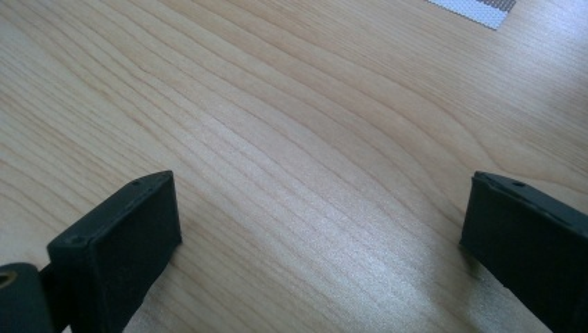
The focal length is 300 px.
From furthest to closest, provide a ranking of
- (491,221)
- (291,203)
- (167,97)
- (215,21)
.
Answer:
(215,21) → (167,97) → (291,203) → (491,221)

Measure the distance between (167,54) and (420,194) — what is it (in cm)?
12.4

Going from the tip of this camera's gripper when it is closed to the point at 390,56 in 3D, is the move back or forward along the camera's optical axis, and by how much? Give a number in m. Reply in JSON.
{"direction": "forward", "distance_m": 0.024}

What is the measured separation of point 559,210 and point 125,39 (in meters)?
0.171

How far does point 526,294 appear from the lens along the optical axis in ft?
0.223

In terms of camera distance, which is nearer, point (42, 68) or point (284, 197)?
point (284, 197)

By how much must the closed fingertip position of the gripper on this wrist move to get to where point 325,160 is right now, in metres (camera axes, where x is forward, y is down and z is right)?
(0.001, -0.009, 0.003)

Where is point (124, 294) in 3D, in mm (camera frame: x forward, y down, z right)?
(64, 28, -36)

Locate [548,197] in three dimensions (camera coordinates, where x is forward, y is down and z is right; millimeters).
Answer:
(67, 7, 57)

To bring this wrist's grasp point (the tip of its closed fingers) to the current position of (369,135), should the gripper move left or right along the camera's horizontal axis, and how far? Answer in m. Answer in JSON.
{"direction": "right", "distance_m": 0.021}

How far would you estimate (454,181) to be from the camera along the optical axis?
0.110 m

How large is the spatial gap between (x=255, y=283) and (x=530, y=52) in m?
0.155

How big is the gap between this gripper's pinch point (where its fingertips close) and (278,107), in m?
0.036

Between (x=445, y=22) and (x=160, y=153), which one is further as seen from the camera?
(x=445, y=22)

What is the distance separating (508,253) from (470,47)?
10.5 centimetres

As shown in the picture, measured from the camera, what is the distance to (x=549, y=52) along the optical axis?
0.136m

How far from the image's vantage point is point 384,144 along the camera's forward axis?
116 millimetres

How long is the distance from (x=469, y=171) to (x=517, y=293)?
0.051 metres

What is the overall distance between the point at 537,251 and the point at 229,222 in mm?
84

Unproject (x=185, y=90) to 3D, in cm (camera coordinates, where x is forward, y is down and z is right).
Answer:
(12.8, -3.2, -4.6)

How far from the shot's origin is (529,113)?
0.399 feet

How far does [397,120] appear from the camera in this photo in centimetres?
12.1

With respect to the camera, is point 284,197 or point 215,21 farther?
point 215,21

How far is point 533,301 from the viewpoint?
2.63 inches

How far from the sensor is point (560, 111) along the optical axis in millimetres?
122

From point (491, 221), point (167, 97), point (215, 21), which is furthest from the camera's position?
point (215, 21)

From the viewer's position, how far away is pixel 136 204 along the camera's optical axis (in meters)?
0.068
